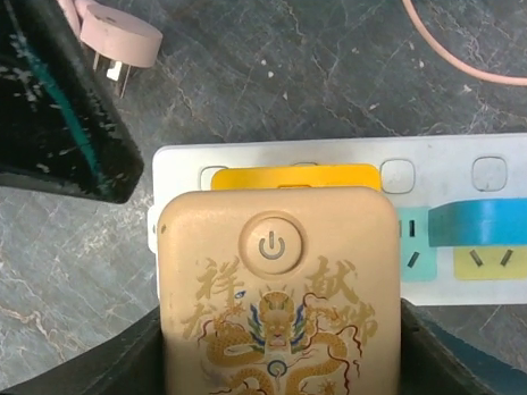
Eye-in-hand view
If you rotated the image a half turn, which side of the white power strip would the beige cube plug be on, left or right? right
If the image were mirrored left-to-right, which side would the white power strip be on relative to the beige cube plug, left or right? left
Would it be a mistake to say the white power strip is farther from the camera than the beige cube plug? no
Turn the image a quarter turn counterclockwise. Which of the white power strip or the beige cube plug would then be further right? the beige cube plug
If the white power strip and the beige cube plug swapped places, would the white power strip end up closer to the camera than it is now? yes
